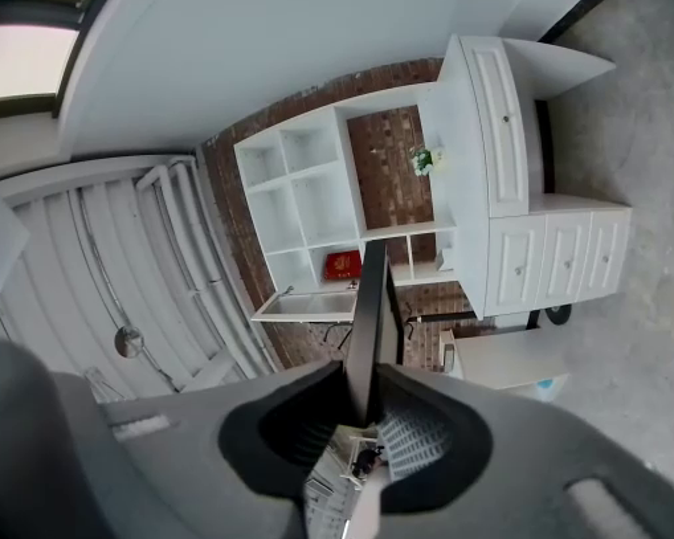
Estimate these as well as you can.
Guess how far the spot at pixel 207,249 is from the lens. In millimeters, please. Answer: 1575 mm.
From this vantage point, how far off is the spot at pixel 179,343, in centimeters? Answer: 159.9 cm.
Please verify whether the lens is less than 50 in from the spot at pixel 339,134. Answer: Yes.
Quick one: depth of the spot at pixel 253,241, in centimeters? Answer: 174.5 cm.
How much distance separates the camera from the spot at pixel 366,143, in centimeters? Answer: 116.0 cm.
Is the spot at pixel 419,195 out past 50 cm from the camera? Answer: Yes.
